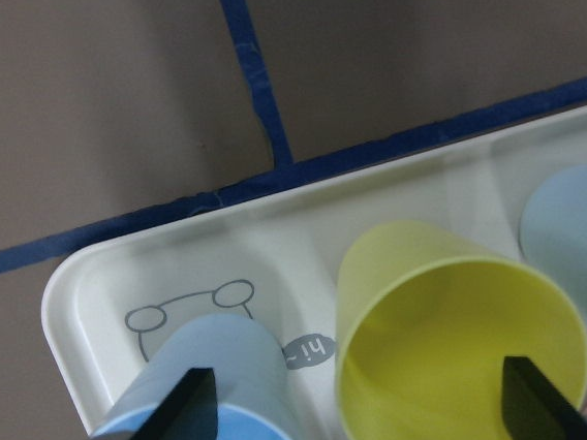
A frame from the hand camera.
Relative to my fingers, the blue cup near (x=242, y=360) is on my left.
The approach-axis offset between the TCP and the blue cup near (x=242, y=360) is 12 mm.
